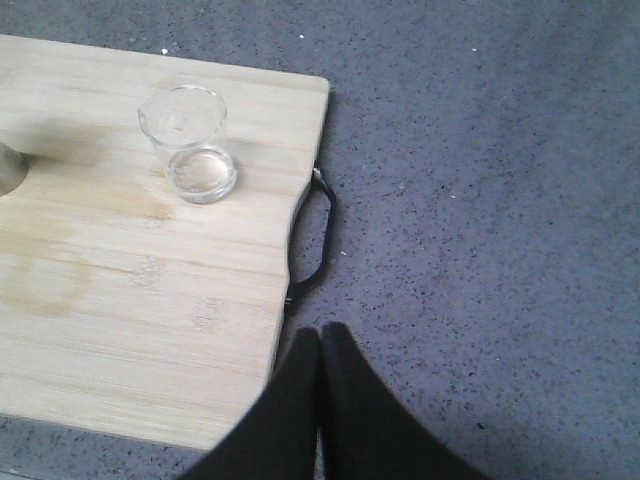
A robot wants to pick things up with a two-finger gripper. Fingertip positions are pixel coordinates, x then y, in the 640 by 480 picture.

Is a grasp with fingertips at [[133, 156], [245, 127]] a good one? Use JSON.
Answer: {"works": true}

